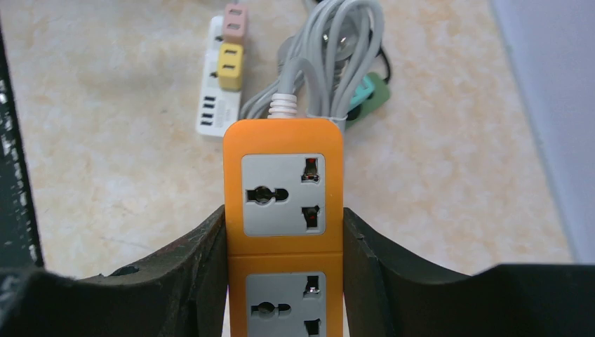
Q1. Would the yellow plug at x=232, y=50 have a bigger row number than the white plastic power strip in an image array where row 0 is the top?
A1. no

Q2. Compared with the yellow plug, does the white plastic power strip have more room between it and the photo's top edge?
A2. yes

